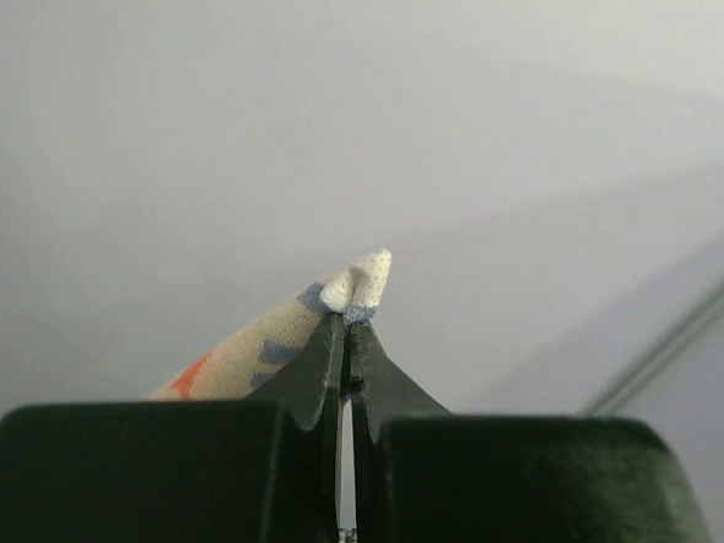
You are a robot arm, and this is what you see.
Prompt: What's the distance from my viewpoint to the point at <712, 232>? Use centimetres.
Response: 62.6 centimetres.

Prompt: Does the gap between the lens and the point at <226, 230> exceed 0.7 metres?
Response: No.

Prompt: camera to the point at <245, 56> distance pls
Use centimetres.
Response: 32.8 centimetres.

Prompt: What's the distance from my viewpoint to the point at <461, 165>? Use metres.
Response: 0.438 metres.

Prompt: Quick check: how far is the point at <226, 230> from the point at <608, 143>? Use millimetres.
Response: 385 millimetres.

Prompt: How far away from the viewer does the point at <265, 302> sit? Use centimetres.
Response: 44.8 centimetres.

